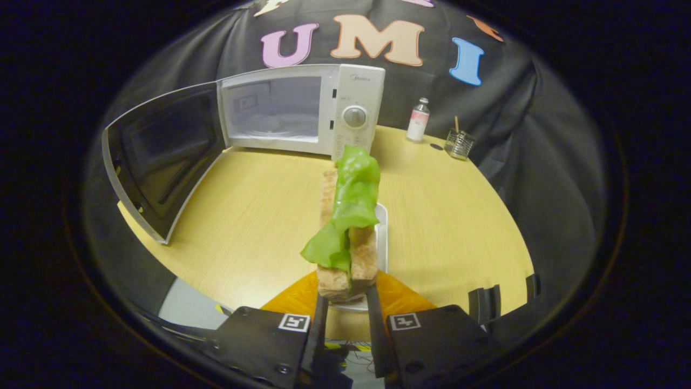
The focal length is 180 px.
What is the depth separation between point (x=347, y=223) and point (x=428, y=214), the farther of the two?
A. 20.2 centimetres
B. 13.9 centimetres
A. 20.2 centimetres

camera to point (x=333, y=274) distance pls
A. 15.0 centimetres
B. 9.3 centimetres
B. 9.3 centimetres

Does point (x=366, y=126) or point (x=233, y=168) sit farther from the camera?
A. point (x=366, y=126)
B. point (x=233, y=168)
B. point (x=233, y=168)

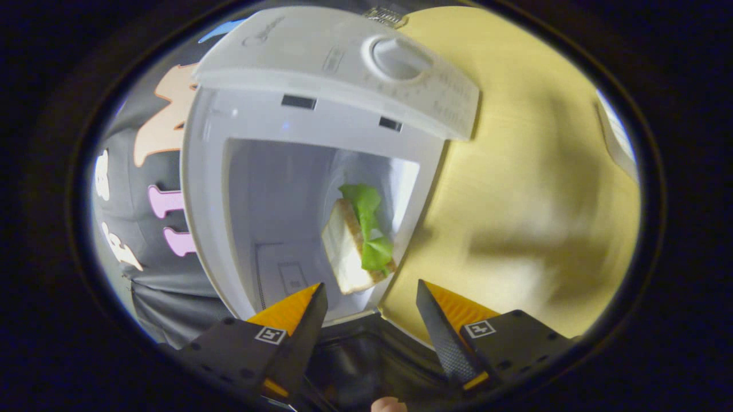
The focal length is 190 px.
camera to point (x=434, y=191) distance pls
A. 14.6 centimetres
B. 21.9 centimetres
B. 21.9 centimetres

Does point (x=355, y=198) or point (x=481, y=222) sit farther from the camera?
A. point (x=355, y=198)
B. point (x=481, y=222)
A. point (x=355, y=198)

